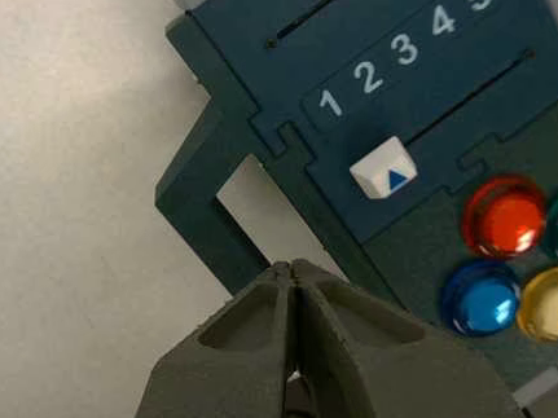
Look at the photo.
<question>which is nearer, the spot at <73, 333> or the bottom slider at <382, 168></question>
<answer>the bottom slider at <382, 168></answer>
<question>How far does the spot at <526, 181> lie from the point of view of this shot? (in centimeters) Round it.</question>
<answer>about 21 cm</answer>
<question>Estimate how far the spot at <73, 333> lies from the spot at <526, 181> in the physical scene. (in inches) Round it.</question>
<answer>about 9 in</answer>
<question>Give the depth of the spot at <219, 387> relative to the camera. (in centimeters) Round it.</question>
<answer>about 8 cm</answer>
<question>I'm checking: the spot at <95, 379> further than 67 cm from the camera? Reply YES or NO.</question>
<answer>NO</answer>
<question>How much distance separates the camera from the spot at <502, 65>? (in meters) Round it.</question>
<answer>about 0.19 m</answer>
